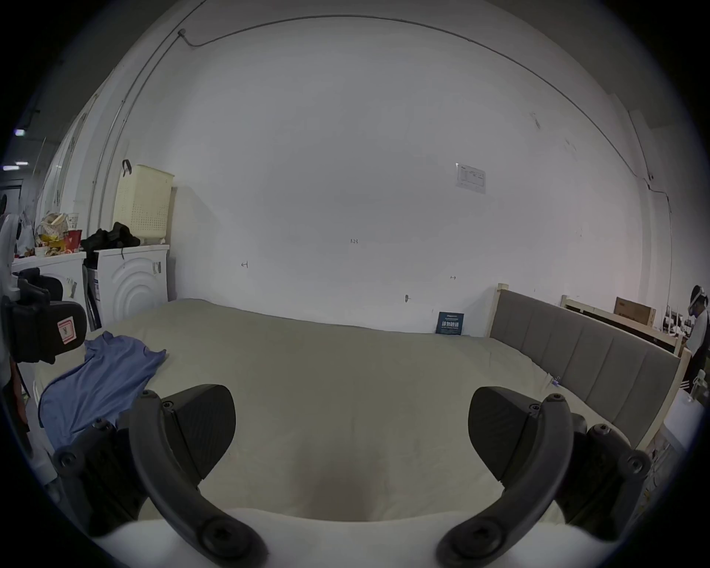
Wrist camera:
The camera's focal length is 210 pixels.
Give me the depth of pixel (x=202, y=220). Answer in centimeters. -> The estimated depth of pixel (x=202, y=220) from the camera is 111.3cm.
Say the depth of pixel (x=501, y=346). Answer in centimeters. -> Pixel (x=501, y=346) has a depth from the camera of 91.9cm.
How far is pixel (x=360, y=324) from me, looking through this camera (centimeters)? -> The depth of pixel (x=360, y=324) is 120.6cm.
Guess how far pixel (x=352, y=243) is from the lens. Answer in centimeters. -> From the lens, pixel (x=352, y=243) is about 113.7cm away.
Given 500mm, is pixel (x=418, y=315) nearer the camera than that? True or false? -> false
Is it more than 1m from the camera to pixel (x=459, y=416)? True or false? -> false
